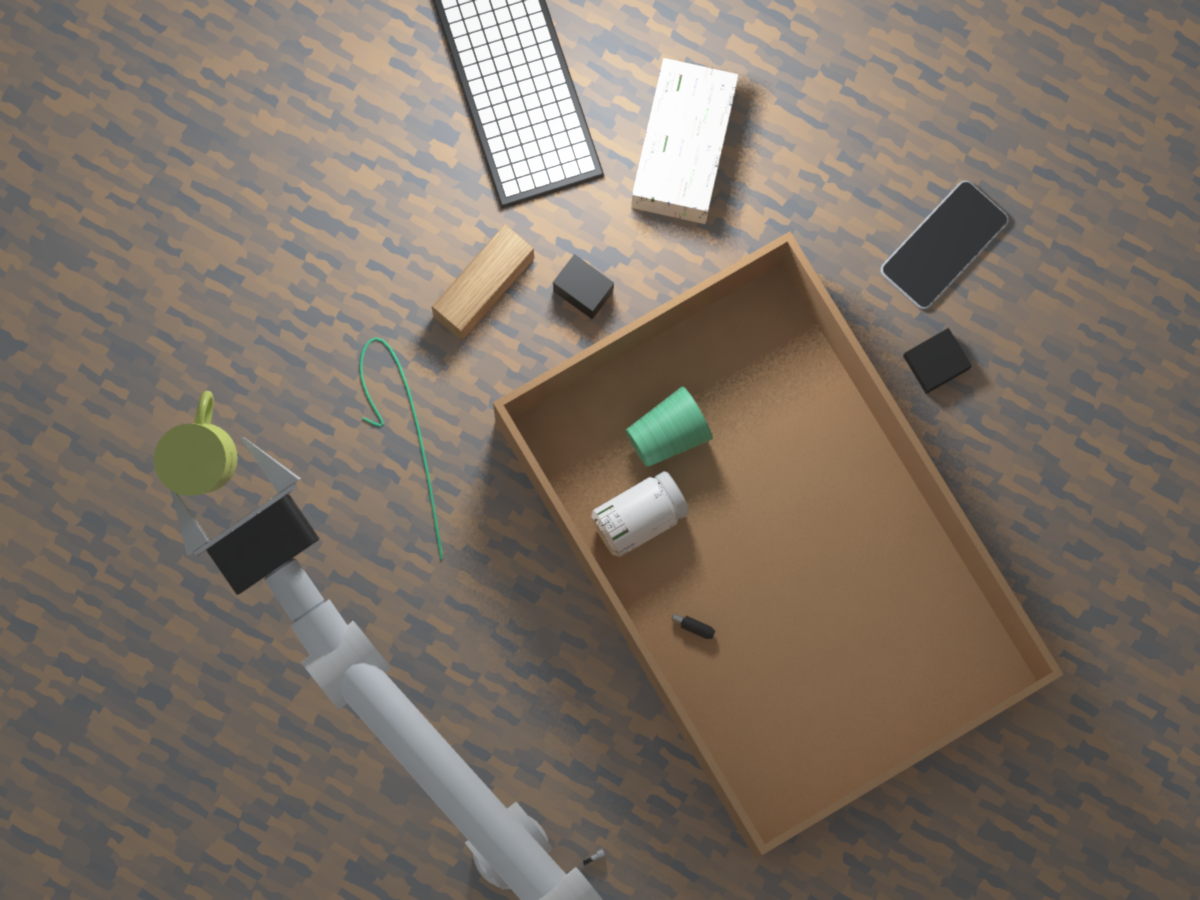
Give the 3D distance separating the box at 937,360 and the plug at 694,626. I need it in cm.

approx 43 centimeters

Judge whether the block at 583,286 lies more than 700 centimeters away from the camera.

nope

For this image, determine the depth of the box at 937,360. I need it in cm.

The box at 937,360 sits about 359 centimeters away.

